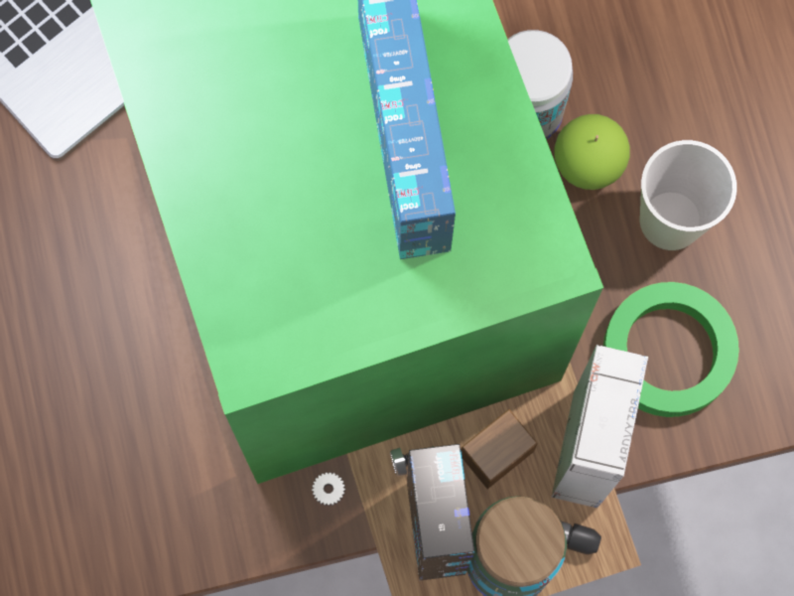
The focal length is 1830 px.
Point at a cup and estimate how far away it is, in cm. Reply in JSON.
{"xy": [685, 194], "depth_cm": 157.3}
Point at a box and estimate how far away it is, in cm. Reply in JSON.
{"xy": [599, 426], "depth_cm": 135.4}
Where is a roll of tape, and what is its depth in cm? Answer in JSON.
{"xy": [706, 317], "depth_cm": 152.9}
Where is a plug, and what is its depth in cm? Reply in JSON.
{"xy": [582, 538], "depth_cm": 148.5}
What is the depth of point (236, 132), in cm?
126.4
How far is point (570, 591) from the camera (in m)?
2.26
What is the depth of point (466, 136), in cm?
126.4
